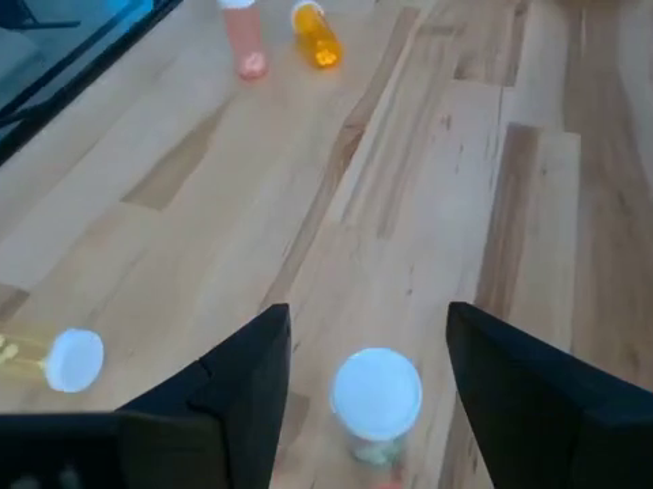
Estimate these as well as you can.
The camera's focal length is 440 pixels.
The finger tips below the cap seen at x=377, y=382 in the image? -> No.
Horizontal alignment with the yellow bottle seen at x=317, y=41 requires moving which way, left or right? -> I'd say left.
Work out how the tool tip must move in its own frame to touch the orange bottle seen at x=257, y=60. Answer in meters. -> The fingertips will meet the orange bottle seen at x=257, y=60 after a gripper-frame move of 0.068 m left, 0.069 m up and 0.260 m forward.
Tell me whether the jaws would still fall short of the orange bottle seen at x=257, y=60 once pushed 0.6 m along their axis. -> no
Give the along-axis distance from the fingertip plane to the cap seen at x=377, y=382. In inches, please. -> Something like 0.5 in.
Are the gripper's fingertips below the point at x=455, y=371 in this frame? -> No.
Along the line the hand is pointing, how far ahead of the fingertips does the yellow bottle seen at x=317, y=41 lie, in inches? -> About 11.0 in.
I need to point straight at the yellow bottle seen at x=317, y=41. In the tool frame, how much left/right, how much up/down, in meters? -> The gripper should go 0.023 m left and 0.084 m up.
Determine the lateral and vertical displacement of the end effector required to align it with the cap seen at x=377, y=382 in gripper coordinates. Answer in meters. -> The sideways and vertical offset from the gripper's axis to the cap seen at x=377, y=382 is 0.003 m right and 0.029 m down.
